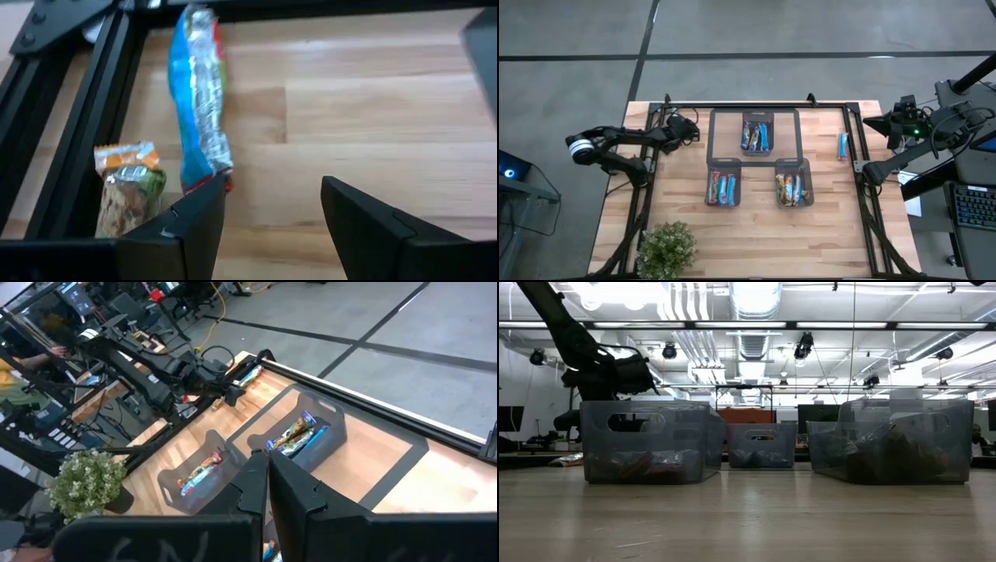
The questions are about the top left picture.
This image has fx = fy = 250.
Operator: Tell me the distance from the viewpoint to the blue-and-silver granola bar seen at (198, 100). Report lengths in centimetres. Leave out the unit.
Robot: 13.2
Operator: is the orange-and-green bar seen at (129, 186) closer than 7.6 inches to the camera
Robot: Yes.
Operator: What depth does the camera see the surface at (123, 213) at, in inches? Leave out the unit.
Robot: 4.4
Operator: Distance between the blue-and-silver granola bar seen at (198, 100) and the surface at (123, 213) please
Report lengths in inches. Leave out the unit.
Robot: 2.5
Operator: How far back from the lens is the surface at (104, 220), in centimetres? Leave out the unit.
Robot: 11.1
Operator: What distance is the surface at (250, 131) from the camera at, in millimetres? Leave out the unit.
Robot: 148
